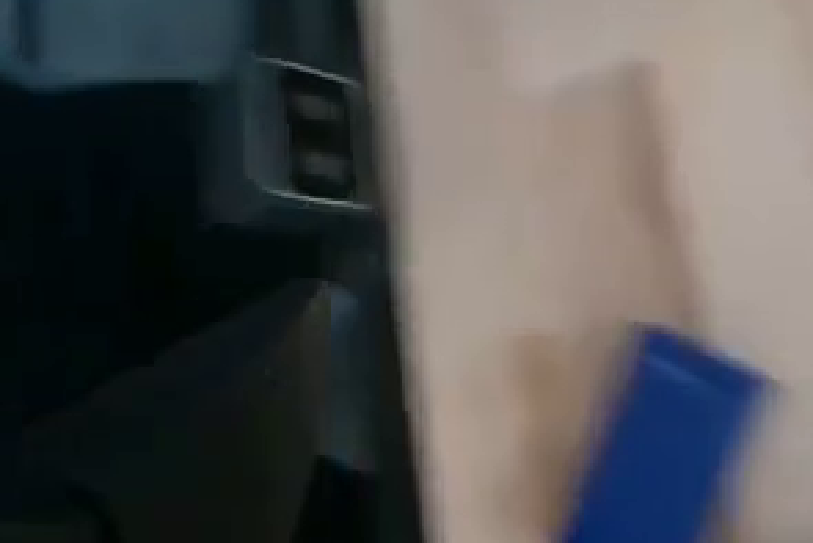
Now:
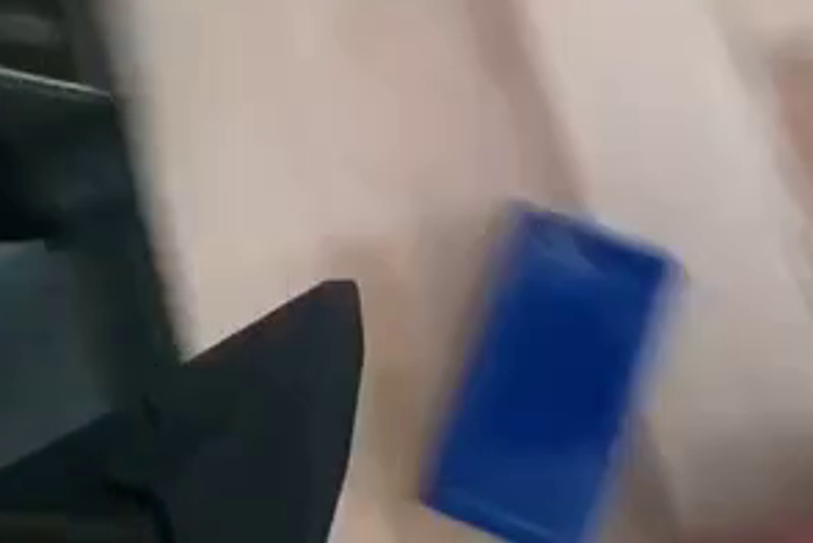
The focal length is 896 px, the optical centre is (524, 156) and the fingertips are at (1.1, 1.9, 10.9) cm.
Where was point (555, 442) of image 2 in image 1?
[663, 513]
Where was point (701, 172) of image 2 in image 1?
[798, 308]
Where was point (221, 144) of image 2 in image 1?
[447, 251]
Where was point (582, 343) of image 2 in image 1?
[686, 438]
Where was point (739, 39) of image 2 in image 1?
out of view
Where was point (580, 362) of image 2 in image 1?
[683, 453]
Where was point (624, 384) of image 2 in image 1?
[717, 474]
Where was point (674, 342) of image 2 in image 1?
[761, 448]
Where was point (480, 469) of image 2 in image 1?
[605, 528]
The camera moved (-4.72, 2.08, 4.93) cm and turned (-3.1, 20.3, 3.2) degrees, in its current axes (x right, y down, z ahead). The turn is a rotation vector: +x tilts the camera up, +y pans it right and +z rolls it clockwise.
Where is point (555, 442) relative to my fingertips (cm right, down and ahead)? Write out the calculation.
In image 1: (663, 513)
Lens distortion: small
Without the rotation = (663, 513) rotated by (3.1, -20.3, -3.2) degrees = (361, 460)
Shift in x = 361 - 555 = -194 px
Pixels from centre = 361 - 524 = -163 px
Depth = (focal length * move right - pixels from centre * move ahead) / shift = (896 * (-4.72) - (-163) * 4.93) / (-194) = (-4229.12 - (-803.59)) / (-194) = -3425.53 / (-194) = 17.7 cm
Right of the camera = (x - centre x) * depth / focal length = (555 - 524) * 17.7 / 896 = 0.6 cm
Down from the camera = (y - centre y) * depth / focal length = (442 - 156) * 17.7 / 896 = 5.6 cm
Offset = (right, down, depth) - fingertips = (0.6, 5.6, 17.7) - (1.1, 1.9, 10.9) = (-0.5, 3.7, 6.8) cm
Is that point where the fingertips would close? no
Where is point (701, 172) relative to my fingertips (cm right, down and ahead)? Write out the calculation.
In image 1: (798, 308)
Lens distortion: small
Without the rotation = (798, 308) rotated by (3.1, -20.3, -3.2) degrees = (478, 247)
Shift in x = 478 - 701 = -223 px
Pixels from centre = 478 - 524 = -46 px
Depth = (focal length * move right - pixels from centre * move ahead) / shift = (896 * (-4.72) - (-46) * 4.93) / (-223) = (-4229.12 - (-226.78)) / (-223) = -4002.34 / (-223) = 17.9 cm
Right of the camera = (x - centre x) * depth / focal length = (701 - 524) * 17.9 / 896 = 3.5 cm
Down from the camera = (y - centre y) * depth / focal length = (172 - 156) * 17.9 / 896 = 0.3 cm
Offset = (right, down, depth) - fingertips = (3.5, 0.3, 17.9) - (1.1, 1.9, 10.9) = (2.4, -1.6, 7.0) cm
Is that point where the fingertips would close? no
